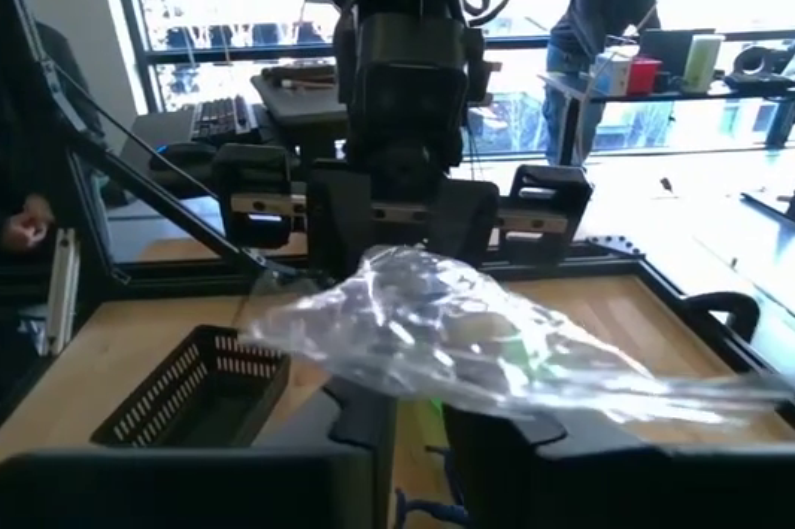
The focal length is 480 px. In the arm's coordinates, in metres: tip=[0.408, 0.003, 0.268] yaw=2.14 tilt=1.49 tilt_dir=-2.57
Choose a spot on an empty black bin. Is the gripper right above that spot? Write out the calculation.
Empty black bin: at (197, 388)
Where the gripper would land: below the image
Offset right in the image ≈ -0.201 m
Offset up in the image ≈ 0.284 m
Image right, in the arm's axes = (cos(yaw), sin(yaw)) = (cos(2.14), sin(2.14)) = (-0.539, 0.842)
Image up, in the arm's axes = (-sin(yaw), cos(yaw)) = (-0.842, -0.539)
Move = offset right × image right + offset up × image up = -0.201 × (-0.539, 0.842) + 0.284 × (-0.842, -0.539) = (-0.131, -0.322) m
Target = tip + move = (0.408, 0.003) + (-0.131, -0.322) = (0.277, -0.319) m
Distance to move = √((-0.131)² + (-0.322)²) = 0.348 m
Lined up (within 0.02 m)? 0.348 ≥ 0.02, so no
